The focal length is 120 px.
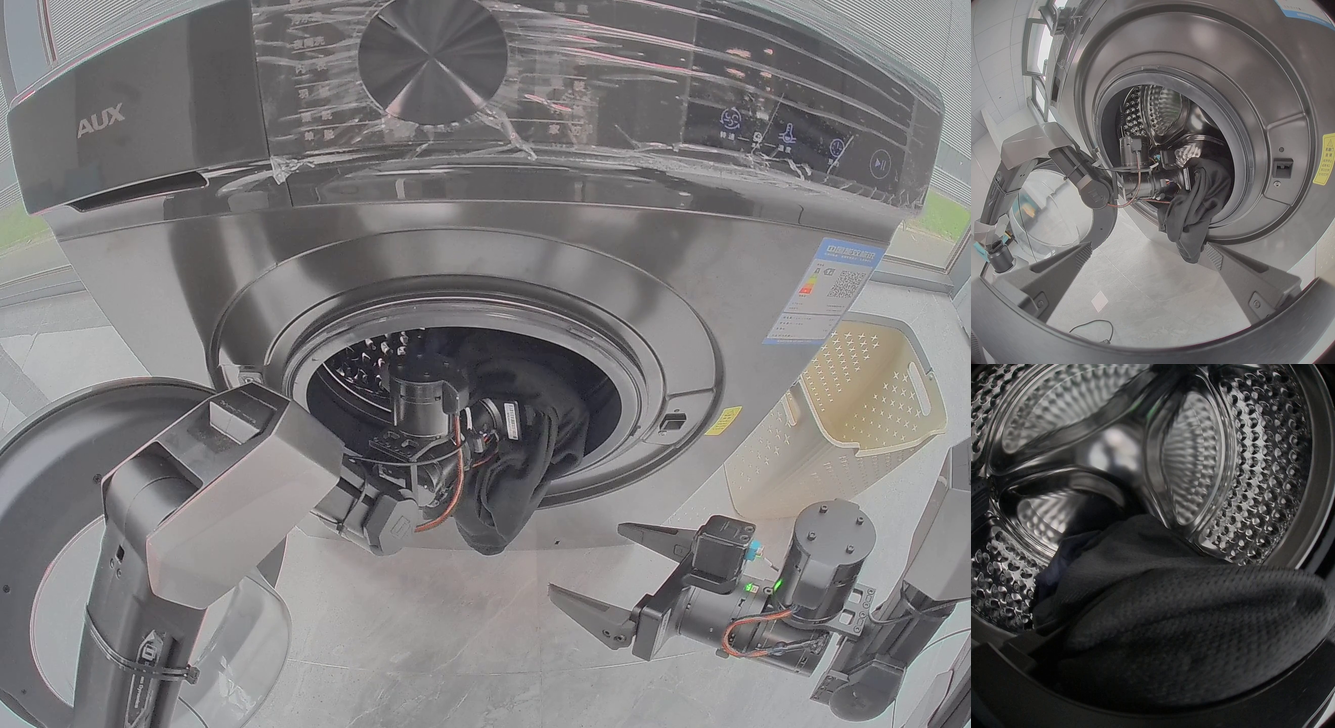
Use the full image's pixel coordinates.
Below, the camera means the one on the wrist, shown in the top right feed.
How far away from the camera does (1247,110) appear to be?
3.44 inches

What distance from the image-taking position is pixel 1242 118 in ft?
0.309

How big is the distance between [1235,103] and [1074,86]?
0.922 feet

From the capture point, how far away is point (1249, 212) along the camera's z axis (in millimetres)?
154

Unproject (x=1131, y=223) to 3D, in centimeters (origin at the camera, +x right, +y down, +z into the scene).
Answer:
(-14.9, 29.0, 83.1)

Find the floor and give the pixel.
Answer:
(1091, 327)

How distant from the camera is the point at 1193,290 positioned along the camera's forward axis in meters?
0.359

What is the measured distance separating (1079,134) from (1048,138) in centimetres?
18.2

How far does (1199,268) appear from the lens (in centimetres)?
42.1

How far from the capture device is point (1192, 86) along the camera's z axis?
99 millimetres

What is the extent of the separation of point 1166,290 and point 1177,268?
103mm

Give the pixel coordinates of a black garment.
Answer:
(1197,208)

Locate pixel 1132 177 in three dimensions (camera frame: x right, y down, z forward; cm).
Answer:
(-3.5, -0.7, 20.4)

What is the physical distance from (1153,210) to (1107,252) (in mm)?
567

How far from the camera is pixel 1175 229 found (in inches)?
8.31

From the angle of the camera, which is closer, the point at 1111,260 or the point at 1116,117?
the point at 1116,117

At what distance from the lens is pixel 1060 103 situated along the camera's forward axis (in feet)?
0.855

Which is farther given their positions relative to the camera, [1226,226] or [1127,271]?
[1127,271]

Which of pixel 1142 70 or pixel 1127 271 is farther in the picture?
pixel 1127 271
